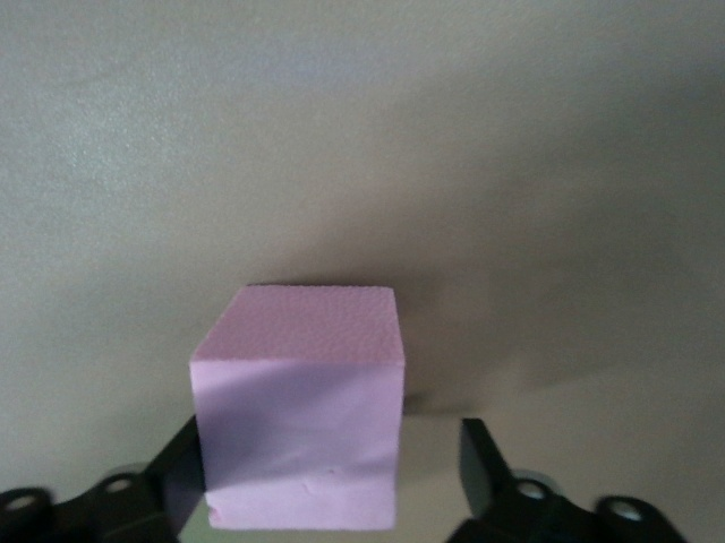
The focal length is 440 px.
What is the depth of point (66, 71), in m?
0.147
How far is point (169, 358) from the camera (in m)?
0.186
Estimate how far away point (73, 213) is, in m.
0.164
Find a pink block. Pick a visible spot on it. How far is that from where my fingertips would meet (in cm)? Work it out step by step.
Where the fingertips would meet: at (338, 442), depth ≈ 16.4 cm
Pink block: at (298, 367), depth ≈ 12.0 cm
Ahead = object depth - fingertip depth = 12.0 - 16.4 = -4.4 cm
Right of the fingertips ≈ -0.8 cm
Down from the fingertips ≈ -3.8 cm
Total distance = √(ahead² + right² + down²) = √((-4.4)² + (-0.8)² + (-3.8)²) = 5.9 cm
